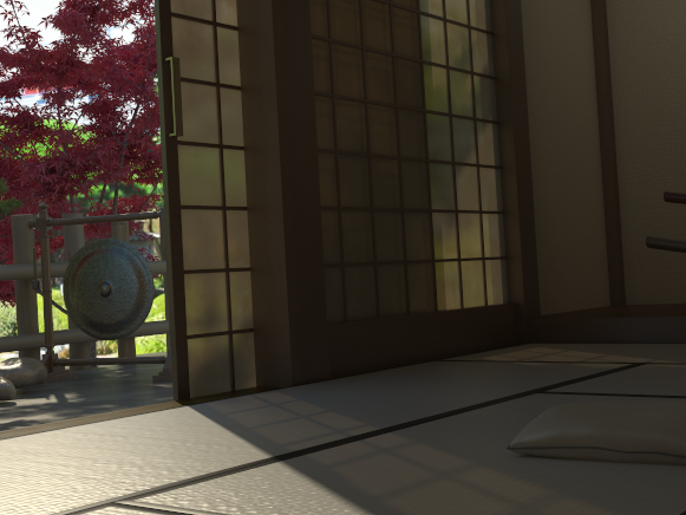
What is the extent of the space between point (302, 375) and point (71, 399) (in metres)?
1.41

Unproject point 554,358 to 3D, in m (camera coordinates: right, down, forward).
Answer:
(0.95, 0.45, 4.81)

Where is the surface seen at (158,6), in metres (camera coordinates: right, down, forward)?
(-0.70, -0.96, 3.93)

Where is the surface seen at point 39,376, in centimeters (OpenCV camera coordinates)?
(-161, 63, 546)

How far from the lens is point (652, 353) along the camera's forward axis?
4.82 metres

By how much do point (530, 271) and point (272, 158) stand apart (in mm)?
2206

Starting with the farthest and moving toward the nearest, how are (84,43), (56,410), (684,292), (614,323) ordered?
(84,43), (684,292), (614,323), (56,410)

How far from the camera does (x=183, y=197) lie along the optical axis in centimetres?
401

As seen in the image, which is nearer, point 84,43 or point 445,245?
point 445,245

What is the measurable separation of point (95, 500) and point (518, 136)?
13.8 feet

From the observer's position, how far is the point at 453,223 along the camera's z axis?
544cm

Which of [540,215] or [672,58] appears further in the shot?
[672,58]

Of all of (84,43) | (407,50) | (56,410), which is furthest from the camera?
(84,43)

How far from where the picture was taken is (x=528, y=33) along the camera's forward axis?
6220mm

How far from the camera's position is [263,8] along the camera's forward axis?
421 centimetres

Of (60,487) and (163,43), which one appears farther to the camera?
(163,43)

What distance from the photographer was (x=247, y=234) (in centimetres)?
430

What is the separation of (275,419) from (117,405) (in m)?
1.71

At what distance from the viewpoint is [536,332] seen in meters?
5.80

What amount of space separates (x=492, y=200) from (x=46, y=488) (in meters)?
3.92

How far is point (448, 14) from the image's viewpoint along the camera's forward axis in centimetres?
551

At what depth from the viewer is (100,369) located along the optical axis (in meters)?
6.76

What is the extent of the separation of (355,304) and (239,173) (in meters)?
0.85
